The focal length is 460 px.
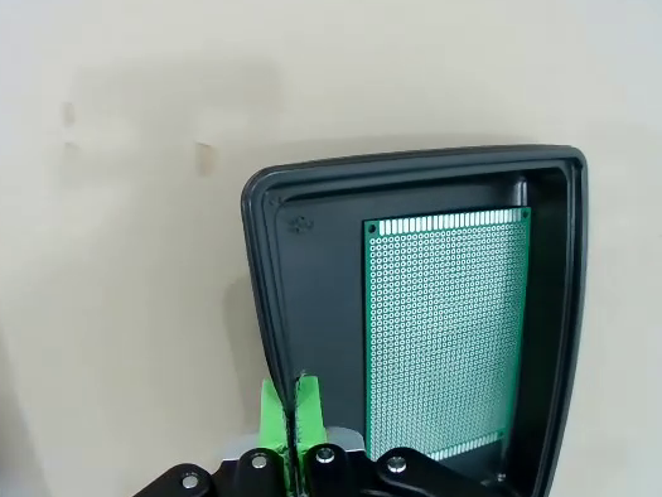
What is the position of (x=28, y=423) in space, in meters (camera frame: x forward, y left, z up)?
(0.170, 0.142, -0.081)

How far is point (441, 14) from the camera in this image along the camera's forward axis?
6.58 inches

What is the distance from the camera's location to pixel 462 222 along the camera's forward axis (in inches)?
6.48

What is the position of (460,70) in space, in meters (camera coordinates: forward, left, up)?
(0.173, -0.054, 0.073)

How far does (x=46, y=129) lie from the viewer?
15.0 centimetres

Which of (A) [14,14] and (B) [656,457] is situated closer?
(A) [14,14]

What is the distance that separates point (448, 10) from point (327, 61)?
0.186 ft

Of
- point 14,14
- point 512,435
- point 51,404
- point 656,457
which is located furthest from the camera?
point 656,457

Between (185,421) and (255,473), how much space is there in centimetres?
9.9

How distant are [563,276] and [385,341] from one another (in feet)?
0.25

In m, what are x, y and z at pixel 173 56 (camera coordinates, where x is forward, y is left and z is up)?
(0.154, 0.058, 0.073)

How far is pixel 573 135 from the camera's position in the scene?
186 mm

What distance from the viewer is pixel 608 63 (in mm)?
183

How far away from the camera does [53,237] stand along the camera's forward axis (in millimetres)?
159

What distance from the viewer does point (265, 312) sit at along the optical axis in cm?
12.8

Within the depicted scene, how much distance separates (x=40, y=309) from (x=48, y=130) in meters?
0.07

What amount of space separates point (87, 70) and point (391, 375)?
0.17 m

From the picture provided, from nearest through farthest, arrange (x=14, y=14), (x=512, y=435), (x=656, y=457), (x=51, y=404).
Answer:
(x=14, y=14), (x=51, y=404), (x=512, y=435), (x=656, y=457)

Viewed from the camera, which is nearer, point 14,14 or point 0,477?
point 14,14

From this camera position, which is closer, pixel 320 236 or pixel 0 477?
pixel 320 236

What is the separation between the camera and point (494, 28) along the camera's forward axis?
0.562 feet

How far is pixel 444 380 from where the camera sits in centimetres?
17.7
